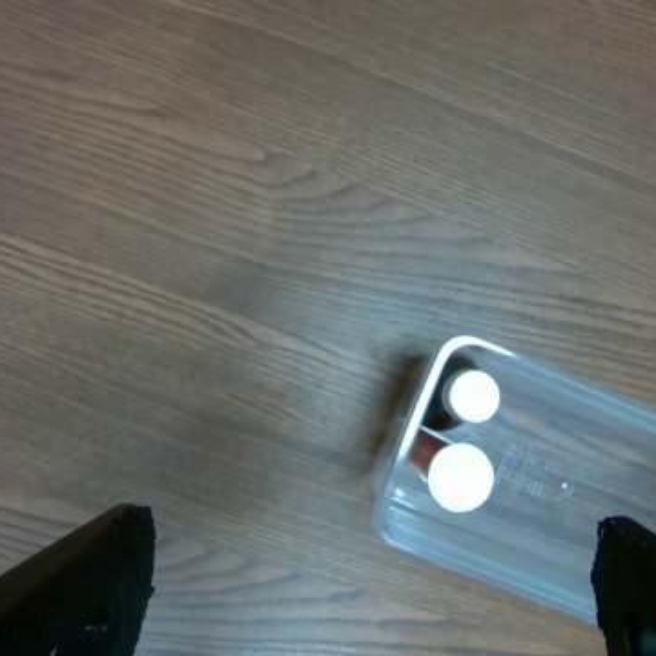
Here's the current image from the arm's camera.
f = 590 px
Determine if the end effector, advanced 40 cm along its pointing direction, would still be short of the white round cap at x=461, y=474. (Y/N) N
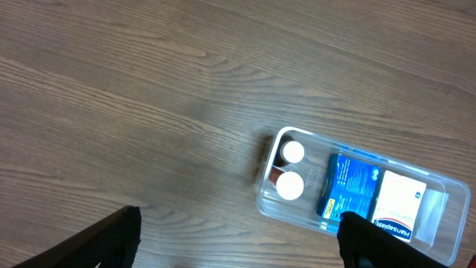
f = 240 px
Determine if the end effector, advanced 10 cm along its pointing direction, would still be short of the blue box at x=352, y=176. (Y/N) Y
